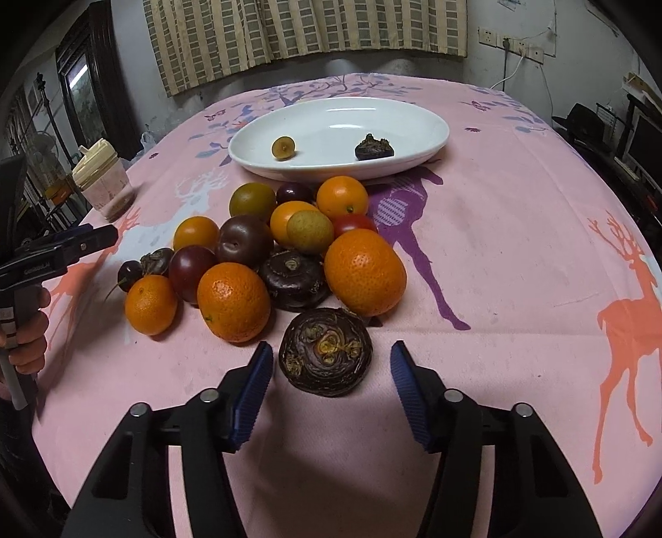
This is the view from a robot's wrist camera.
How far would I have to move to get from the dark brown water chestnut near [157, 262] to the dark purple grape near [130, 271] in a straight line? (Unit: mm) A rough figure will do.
~32 millimeters

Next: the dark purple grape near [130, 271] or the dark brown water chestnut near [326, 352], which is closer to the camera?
The dark brown water chestnut is the nearer one.

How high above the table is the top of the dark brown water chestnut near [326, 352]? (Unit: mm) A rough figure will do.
It reaches 21 millimeters.

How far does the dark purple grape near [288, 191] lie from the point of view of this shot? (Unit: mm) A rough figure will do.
It's 186 millimeters away.

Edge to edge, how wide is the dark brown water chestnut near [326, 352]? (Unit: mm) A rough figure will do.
Something like 41 millimeters.

